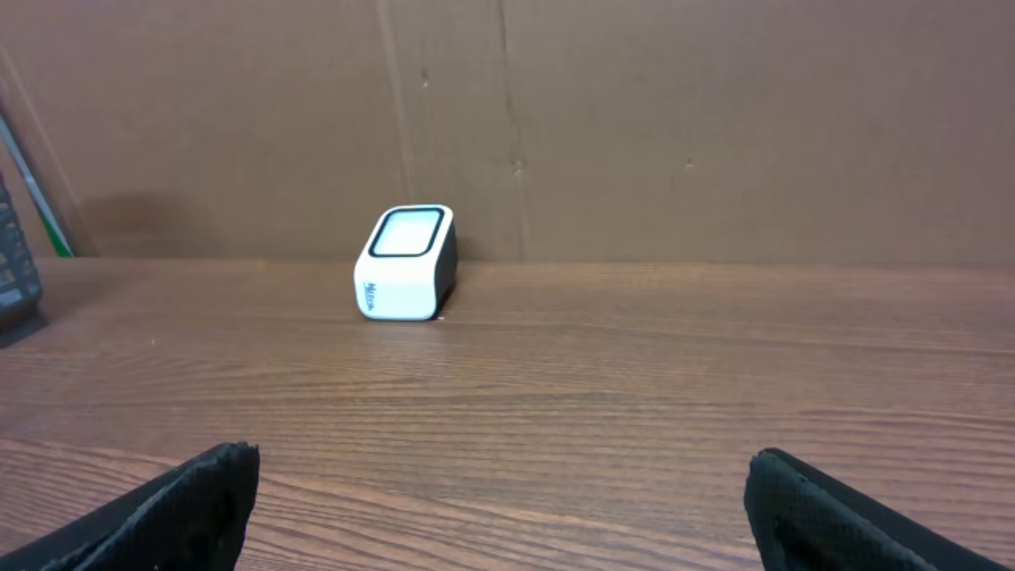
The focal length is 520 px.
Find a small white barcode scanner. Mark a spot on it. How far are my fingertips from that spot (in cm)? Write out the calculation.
Where the fingertips would meet: at (501, 472), depth: about 9.5 cm
Small white barcode scanner: at (406, 264), depth: about 52.2 cm
Ahead = object depth - fingertip depth = 52.2 - 9.5 = 42.7 cm
Right of the fingertips: about -9.7 cm
Down from the fingertips: about -5.4 cm
Straight-line distance = sqrt(ahead^2 + right^2 + down^2) = sqrt(42.7^2 + (-9.7)^2 + (-5.4)^2) = 44.1 cm
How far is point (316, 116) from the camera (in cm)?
64.8
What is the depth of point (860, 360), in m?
0.403
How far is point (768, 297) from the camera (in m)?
0.507
